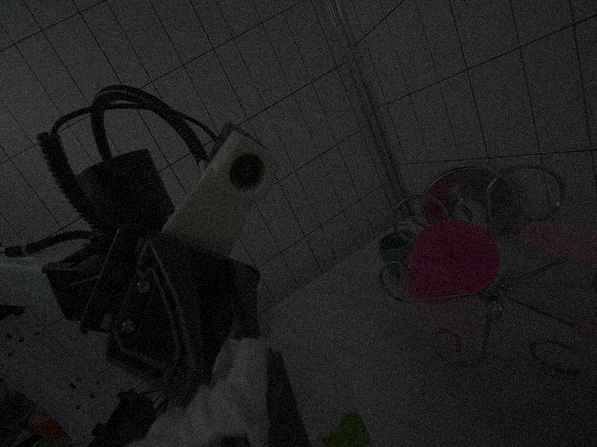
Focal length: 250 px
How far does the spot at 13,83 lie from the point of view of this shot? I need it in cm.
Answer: 43 cm
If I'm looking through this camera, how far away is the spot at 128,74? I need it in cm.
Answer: 51 cm
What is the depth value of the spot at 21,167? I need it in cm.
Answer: 46 cm
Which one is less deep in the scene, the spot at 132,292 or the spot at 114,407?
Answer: The spot at 132,292
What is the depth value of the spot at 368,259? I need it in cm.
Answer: 69 cm
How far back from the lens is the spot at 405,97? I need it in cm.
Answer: 63 cm
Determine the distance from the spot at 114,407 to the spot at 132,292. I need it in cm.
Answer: 34 cm
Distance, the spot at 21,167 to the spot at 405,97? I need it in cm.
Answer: 87 cm
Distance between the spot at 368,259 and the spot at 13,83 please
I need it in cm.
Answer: 87 cm
